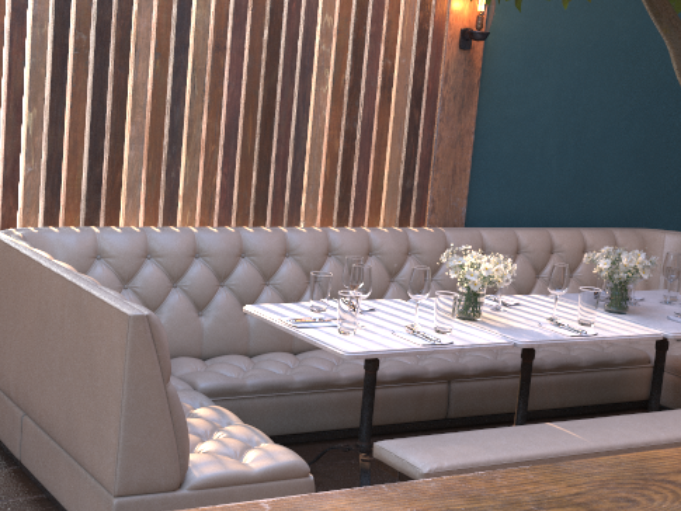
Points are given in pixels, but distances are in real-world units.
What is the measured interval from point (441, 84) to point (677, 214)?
204cm

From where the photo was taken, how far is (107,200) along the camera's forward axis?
5641mm

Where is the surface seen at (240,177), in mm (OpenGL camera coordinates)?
(-482, 376, -5981)

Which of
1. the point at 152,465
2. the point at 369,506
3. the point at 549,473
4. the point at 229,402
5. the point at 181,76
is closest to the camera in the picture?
the point at 369,506

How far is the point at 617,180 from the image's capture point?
7.35 metres

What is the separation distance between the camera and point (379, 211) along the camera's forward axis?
6446 mm

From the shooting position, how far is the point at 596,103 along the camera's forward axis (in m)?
7.15

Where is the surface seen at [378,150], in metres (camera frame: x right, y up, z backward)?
(0.19, 0.54, -6.37)

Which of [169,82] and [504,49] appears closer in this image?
[169,82]

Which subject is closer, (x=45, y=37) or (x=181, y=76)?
(x=45, y=37)

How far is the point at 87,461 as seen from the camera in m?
4.17

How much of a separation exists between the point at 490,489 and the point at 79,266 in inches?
138

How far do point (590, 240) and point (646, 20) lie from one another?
4.45 feet

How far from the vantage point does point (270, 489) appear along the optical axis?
14.0 ft

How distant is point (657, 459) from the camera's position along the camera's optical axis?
2429mm

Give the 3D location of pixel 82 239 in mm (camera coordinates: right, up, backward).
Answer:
(-1129, 71, -5399)

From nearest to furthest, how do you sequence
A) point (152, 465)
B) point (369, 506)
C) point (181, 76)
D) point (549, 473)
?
point (369, 506) → point (549, 473) → point (152, 465) → point (181, 76)

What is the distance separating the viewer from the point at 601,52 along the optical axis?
710 cm

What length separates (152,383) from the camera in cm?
397

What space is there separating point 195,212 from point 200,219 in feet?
0.14

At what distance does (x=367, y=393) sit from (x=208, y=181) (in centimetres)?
148

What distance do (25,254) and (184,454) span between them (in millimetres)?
1163

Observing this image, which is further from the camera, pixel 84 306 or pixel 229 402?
pixel 229 402
